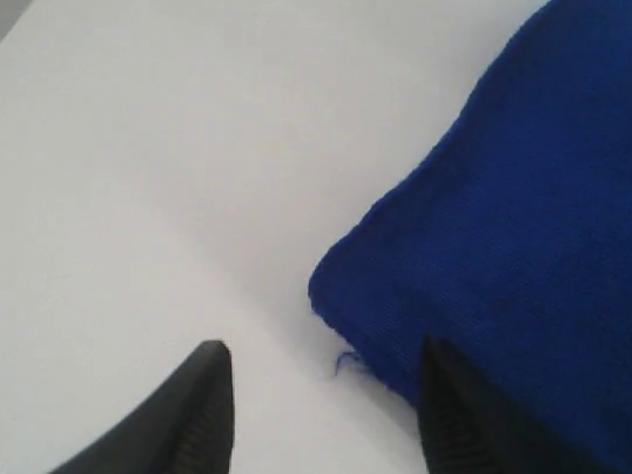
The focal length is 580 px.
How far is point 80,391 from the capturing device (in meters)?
0.227

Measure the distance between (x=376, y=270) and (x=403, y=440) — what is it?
53 mm

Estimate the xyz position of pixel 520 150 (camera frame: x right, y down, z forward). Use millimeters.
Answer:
(65, -27, 183)

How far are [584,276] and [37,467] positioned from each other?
8.06 inches

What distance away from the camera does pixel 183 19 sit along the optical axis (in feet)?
0.887

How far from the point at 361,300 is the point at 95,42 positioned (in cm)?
20.2

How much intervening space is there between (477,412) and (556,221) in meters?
0.096

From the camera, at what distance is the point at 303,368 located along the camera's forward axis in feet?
0.632

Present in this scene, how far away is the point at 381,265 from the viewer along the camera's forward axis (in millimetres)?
191

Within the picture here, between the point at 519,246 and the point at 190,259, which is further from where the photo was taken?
the point at 190,259

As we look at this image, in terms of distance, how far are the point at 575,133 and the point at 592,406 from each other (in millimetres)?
80

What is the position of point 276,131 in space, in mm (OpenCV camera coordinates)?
(-16, -41, 227)

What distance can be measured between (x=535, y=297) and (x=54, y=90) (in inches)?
9.84

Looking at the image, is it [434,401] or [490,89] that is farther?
[490,89]

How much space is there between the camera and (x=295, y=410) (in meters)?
0.190

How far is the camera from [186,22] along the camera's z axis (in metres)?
0.269

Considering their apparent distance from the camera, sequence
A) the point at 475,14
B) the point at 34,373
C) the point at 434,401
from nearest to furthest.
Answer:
the point at 434,401 → the point at 475,14 → the point at 34,373

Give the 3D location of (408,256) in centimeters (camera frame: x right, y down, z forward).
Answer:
(3.0, 0.6, 18.8)

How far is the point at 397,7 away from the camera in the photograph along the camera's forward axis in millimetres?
221

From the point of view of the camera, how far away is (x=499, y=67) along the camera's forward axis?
0.640ft

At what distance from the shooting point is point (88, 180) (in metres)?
0.263

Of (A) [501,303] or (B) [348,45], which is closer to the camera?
(A) [501,303]

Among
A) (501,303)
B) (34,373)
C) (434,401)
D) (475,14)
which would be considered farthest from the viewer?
(34,373)
